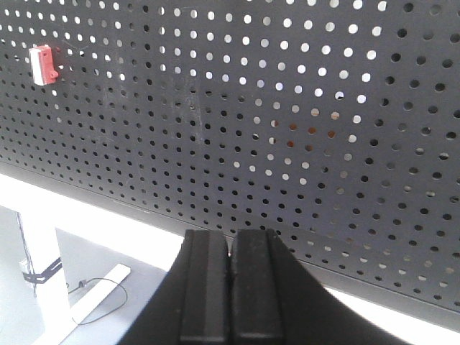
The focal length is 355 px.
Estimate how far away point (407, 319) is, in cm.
32.4
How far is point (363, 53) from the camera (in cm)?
25.5
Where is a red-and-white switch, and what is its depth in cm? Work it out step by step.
Location: (43, 63)
Edge pixels: (39, 46), (47, 84)
Size in pixels = sqrt((47 - 39)^2 + (84 - 46)^2) = 39 px
Physical size: about 3.8 cm
Distance from the camera = focal length * physical size / size in pixels = 355 * 3.8 / 39 = 34.6 cm
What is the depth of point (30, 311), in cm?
126.7
